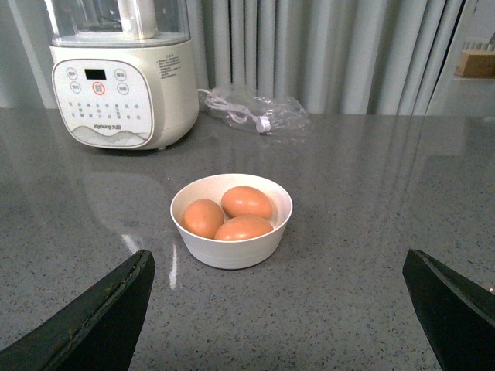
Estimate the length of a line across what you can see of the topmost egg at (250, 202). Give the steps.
Physical size: about 5.4 cm
Edges: (221, 201), (270, 203)
Apparent size = sqrt((270 - 221)^2 + (203 - 201)^2) = 49 px
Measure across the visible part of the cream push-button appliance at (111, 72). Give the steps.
Physical size: about 21.0 cm
Edges: (53, 78), (193, 66)
Apparent size = sqrt((193 - 53)^2 + (78 - 66)^2) = 141 px
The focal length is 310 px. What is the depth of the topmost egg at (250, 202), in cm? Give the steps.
Distance = focal length * physical size / apparent size = 310 * 5.4 / 49 = 34.2 cm
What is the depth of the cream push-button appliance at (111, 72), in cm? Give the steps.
Distance = focal length * physical size / apparent size = 310 * 21.0 / 141 = 46.2 cm
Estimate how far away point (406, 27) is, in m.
0.615
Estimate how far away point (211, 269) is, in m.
0.290
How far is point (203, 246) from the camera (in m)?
0.267
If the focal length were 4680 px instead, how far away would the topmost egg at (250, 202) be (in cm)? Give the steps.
Distance = focal length * physical size / apparent size = 4680 * 5.4 / 49 = 515.8 cm
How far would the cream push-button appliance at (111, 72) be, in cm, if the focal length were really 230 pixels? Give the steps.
Distance = focal length * physical size / apparent size = 230 * 21.0 / 141 = 34.3 cm
